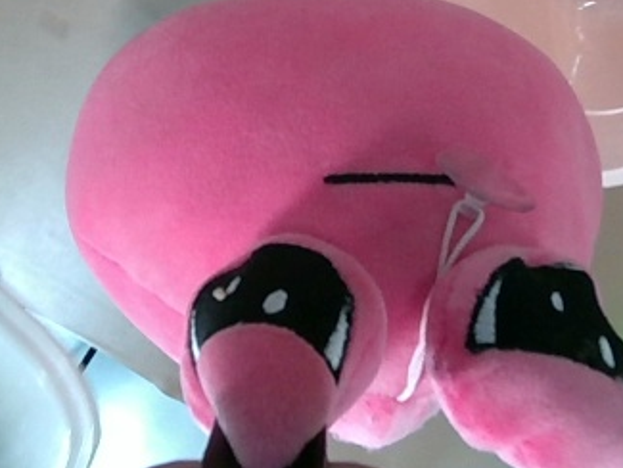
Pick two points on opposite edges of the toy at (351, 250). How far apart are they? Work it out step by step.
Real size ≈ 13.2 cm
Opposite edges: (112, 294), (599, 205)
Apparent size = sqrt((599 - 112)^2 + (294 - 205)^2) = 495 px
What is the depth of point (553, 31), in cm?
49.6
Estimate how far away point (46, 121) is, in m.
0.850
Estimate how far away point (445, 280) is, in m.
0.167
